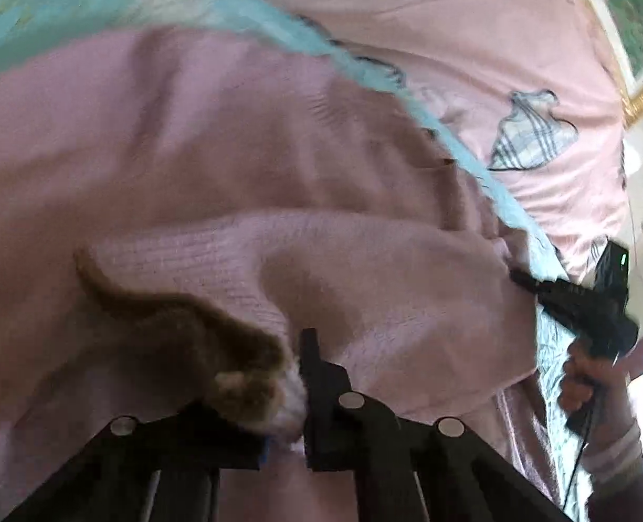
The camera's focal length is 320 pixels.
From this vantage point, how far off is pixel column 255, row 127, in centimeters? 17.1cm.
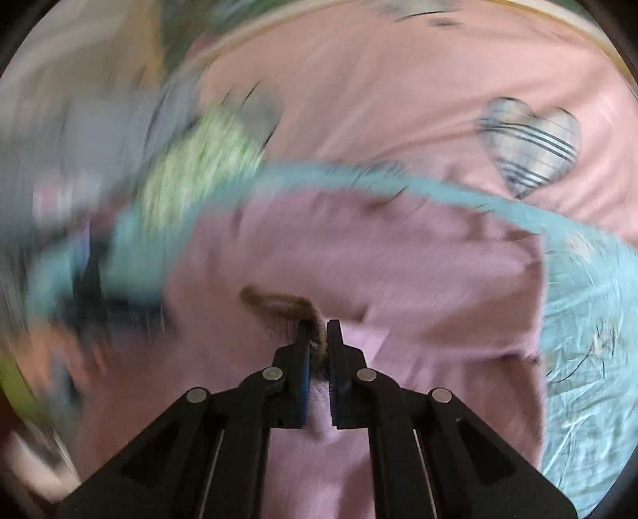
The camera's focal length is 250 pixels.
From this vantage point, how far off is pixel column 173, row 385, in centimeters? 16.5cm.
